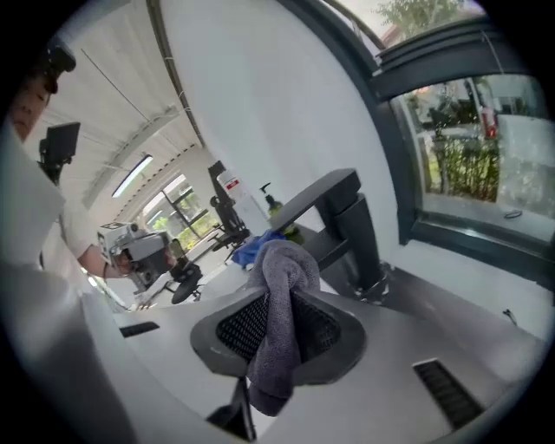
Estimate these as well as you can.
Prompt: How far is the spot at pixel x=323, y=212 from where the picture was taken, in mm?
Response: 132 millimetres

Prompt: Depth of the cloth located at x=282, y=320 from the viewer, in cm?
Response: 9.3 centimetres

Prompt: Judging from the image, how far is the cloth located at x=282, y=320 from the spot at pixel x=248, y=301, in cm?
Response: 3.8 centimetres

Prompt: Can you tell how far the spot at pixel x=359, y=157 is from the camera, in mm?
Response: 309 millimetres

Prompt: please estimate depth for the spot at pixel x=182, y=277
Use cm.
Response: 159.6 centimetres

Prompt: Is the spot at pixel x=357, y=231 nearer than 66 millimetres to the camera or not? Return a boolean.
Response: False

